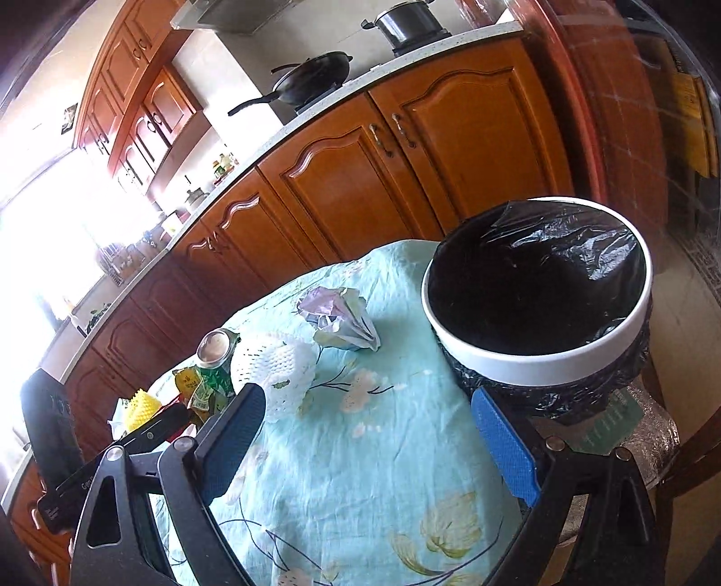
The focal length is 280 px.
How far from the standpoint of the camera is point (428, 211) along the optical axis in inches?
31.30

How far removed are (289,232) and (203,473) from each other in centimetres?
102.1

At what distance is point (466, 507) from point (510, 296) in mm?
226

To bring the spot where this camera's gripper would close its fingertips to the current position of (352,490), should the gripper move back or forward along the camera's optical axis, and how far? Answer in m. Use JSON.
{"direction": "forward", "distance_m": 0.033}

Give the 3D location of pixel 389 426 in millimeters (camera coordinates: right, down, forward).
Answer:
(16, 84, 189)

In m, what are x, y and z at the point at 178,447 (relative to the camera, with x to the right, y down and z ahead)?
(-0.060, 0.044, 0.065)

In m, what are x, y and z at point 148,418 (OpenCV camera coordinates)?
(-0.423, 0.209, 0.381)

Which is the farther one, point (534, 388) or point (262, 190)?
point (262, 190)

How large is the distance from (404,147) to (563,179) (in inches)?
18.56

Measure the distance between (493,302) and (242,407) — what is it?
0.267 m

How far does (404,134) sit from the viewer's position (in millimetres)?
626

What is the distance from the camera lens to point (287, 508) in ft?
0.554

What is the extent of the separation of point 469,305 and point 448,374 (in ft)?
0.325

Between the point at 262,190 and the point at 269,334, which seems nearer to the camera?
the point at 269,334

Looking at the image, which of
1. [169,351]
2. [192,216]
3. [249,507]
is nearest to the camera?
[249,507]

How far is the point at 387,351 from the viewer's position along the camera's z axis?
0.814 feet

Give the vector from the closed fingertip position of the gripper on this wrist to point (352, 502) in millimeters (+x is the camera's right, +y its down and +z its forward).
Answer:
(-11, 93, 24)

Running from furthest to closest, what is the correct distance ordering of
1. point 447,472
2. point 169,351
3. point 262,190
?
1. point 169,351
2. point 262,190
3. point 447,472

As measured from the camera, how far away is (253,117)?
93.7 cm

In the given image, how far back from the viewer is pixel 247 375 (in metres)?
0.223

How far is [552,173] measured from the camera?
0.580 m

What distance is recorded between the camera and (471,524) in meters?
0.108

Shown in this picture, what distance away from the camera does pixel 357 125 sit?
65.2cm

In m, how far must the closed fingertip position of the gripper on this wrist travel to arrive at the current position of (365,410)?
0.094

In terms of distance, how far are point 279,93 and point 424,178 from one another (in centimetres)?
64.3

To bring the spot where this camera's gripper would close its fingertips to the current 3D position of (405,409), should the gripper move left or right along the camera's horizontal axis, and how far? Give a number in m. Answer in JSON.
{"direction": "right", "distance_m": 0.027}

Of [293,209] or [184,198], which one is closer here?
[293,209]
